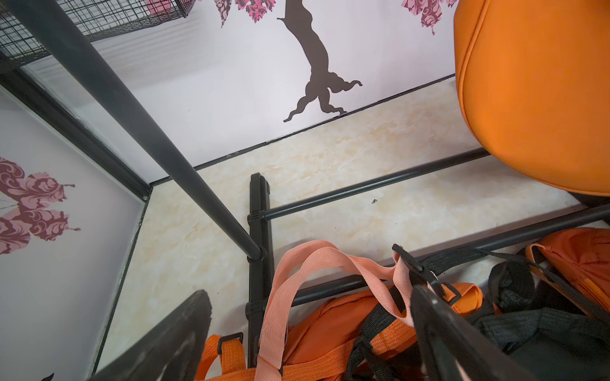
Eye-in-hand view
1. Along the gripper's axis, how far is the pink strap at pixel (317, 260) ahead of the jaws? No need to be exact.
16 cm or so.
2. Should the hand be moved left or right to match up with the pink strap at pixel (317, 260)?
It's right for the pink strap at pixel (317, 260).
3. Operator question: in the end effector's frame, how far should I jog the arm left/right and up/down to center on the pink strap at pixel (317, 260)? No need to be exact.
Move 1 cm to the right and 14 cm down.
